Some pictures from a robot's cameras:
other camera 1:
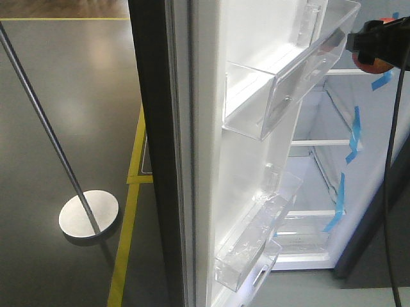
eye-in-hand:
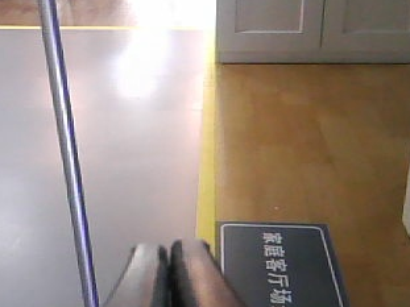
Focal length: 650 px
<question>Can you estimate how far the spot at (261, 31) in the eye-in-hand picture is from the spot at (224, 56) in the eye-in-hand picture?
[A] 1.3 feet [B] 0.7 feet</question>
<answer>B</answer>
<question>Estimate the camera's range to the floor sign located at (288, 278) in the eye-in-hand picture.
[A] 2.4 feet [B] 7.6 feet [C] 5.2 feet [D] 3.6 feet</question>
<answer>C</answer>
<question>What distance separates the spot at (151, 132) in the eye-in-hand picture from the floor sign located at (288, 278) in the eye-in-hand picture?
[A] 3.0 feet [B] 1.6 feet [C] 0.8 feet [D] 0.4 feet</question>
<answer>A</answer>
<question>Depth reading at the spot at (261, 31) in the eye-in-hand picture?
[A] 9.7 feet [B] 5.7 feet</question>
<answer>A</answer>
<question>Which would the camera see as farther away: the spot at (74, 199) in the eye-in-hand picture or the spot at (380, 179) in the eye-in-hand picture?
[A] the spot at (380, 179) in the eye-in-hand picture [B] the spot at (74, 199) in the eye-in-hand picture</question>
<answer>A</answer>
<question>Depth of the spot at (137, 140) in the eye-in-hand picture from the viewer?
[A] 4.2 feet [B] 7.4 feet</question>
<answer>B</answer>
